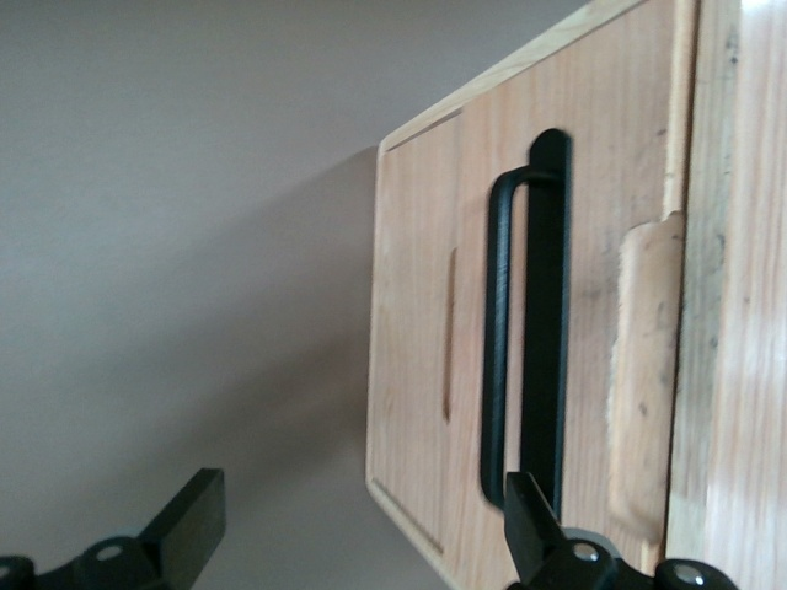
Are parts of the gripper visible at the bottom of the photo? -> Yes, two black fingers.
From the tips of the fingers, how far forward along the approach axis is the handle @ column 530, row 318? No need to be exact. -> 7cm
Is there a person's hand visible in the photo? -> No, there isn't.
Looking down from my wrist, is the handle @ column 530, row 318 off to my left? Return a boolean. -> false
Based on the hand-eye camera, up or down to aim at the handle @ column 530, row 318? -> up
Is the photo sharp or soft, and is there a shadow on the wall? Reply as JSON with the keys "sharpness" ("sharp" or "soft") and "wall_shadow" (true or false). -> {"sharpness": "soft", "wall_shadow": true}
